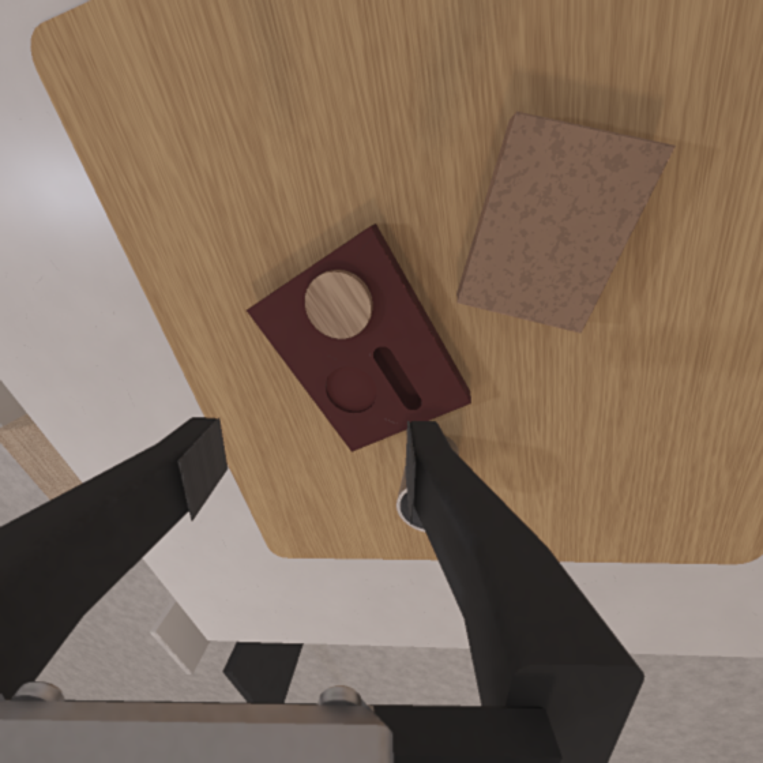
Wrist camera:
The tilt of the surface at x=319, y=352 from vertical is 90°.
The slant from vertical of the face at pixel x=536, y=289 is 90°.
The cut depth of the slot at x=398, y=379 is 0.9 centimeters.
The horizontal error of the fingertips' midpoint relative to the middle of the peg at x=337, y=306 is 2.6 centimeters.
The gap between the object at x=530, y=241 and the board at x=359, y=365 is 2.1 centimeters.
